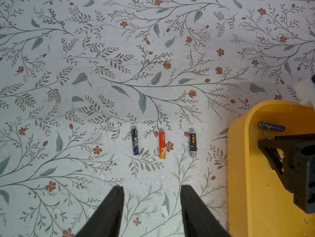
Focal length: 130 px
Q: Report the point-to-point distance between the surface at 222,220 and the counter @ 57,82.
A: about 371 millimeters
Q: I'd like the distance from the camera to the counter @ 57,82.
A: about 250 millimeters
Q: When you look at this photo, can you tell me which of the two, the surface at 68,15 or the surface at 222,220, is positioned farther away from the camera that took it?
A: the surface at 68,15
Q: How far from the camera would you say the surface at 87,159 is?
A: about 228 millimeters
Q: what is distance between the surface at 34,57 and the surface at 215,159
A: about 392 millimeters
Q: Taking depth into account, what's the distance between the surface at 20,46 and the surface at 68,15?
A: about 112 millimeters
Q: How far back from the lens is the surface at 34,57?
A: about 257 millimeters
